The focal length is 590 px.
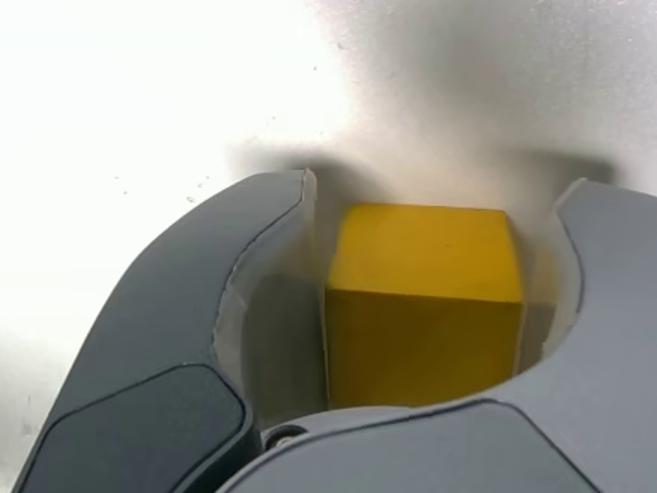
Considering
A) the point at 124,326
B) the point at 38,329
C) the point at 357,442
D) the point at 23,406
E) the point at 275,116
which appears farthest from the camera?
the point at 23,406

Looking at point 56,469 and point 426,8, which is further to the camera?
point 426,8

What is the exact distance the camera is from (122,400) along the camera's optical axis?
7.1 centimetres

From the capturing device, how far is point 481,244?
136 millimetres

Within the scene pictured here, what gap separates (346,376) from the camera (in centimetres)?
13.2

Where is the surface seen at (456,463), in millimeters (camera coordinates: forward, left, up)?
(57, -12, -21)

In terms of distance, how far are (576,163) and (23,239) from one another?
162 mm

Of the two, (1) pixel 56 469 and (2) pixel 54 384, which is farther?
(2) pixel 54 384

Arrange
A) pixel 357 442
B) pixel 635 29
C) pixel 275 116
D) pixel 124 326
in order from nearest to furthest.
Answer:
pixel 357 442 → pixel 124 326 → pixel 635 29 → pixel 275 116

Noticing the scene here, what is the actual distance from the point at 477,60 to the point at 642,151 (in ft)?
0.144

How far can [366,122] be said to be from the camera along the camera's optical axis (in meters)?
0.144

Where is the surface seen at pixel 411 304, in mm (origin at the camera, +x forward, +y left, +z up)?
(121, -17, -12)

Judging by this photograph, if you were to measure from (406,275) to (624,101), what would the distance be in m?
0.063

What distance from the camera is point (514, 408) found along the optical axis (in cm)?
6.1

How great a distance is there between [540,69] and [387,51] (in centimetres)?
3.4

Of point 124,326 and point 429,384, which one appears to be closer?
point 124,326

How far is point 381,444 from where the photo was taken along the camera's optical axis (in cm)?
5.9

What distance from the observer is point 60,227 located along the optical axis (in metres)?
0.177

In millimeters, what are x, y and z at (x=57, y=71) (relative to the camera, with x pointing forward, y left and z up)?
(150, 71, 46)

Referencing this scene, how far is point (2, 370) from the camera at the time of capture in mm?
217

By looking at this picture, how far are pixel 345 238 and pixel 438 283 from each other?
2.7cm

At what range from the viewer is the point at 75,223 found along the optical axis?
0.175 meters
